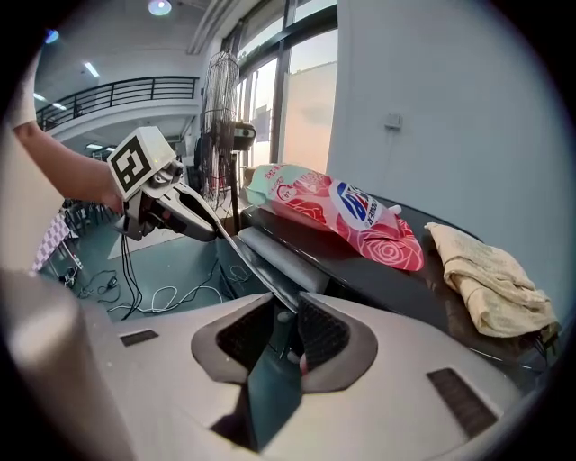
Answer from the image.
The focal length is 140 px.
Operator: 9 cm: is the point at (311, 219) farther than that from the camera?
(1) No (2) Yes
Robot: 2
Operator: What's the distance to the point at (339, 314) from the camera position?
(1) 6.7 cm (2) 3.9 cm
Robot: 1
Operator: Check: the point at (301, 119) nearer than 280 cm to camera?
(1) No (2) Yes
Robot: 2
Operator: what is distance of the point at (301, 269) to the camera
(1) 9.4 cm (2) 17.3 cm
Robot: 2
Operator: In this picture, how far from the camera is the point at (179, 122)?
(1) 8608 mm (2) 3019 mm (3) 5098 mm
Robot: 2
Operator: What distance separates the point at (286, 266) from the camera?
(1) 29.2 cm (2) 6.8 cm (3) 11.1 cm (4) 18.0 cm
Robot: 4
